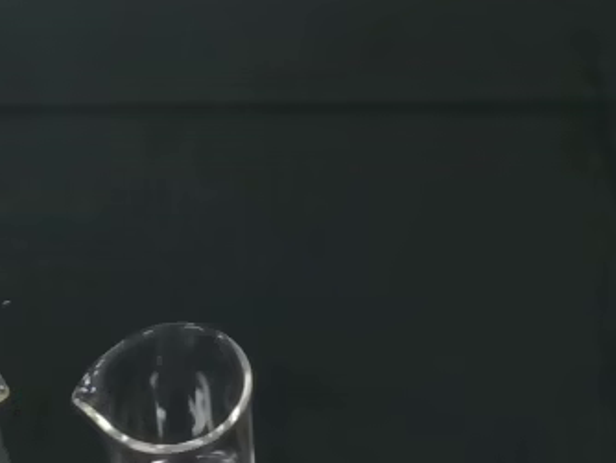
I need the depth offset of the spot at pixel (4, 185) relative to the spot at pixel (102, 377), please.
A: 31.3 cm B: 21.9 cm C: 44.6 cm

B

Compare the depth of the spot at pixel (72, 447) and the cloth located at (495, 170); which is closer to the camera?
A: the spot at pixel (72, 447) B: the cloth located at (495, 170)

A

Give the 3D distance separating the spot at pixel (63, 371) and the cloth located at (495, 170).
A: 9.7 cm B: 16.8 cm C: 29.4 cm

C

